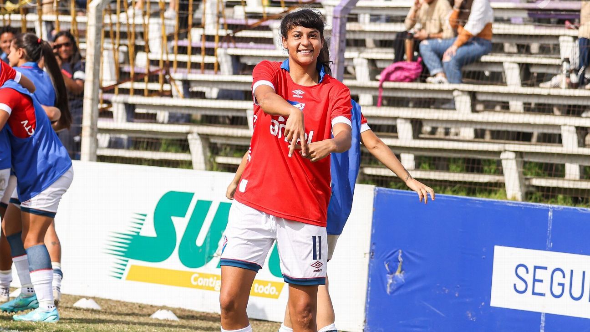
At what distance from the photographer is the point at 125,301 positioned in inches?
527

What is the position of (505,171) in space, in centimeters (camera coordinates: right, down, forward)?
(226, 6, 1606)

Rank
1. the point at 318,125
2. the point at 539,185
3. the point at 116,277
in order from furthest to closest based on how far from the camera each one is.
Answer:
the point at 539,185, the point at 116,277, the point at 318,125

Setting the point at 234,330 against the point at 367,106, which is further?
the point at 367,106

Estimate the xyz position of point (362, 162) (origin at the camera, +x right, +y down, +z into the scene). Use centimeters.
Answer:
(84, -4, 1870)

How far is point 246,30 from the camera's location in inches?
903

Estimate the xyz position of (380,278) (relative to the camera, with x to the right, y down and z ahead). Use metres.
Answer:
(0.68, 0.90, 11.90)

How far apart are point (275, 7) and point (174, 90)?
2932 mm

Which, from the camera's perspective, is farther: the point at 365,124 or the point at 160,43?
the point at 160,43

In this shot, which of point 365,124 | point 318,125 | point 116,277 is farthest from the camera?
point 116,277

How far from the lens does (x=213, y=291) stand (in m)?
12.9

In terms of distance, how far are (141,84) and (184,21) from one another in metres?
3.00

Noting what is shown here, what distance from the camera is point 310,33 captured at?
23.0ft

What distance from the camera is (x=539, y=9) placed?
20328 mm

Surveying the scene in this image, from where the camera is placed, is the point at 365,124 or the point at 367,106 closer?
the point at 365,124

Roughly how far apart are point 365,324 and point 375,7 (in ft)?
32.0

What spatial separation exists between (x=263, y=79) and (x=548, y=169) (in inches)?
411

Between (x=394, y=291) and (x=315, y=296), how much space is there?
4.74 meters

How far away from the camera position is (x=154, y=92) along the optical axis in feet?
72.8

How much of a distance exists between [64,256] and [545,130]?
18.6 ft

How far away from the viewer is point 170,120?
67.6 feet

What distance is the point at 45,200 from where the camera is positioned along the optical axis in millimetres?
10320

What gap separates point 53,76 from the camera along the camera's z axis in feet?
40.4
